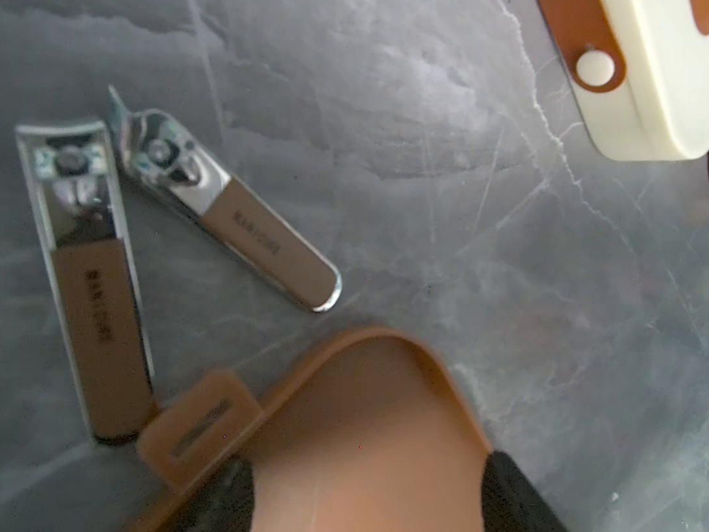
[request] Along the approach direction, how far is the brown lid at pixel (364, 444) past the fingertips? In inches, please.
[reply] About 0.5 in.
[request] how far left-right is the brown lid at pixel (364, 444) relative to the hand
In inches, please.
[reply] Left by 0.1 in.
